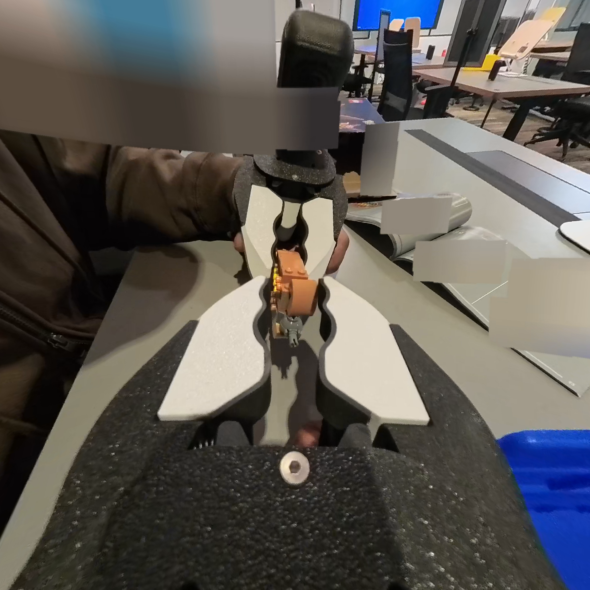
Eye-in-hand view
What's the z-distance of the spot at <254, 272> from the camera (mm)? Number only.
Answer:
176
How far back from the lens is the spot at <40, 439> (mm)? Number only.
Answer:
179
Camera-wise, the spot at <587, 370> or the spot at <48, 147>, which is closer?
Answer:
spot at <587, 370>
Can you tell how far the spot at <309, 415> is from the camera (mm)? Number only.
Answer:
183
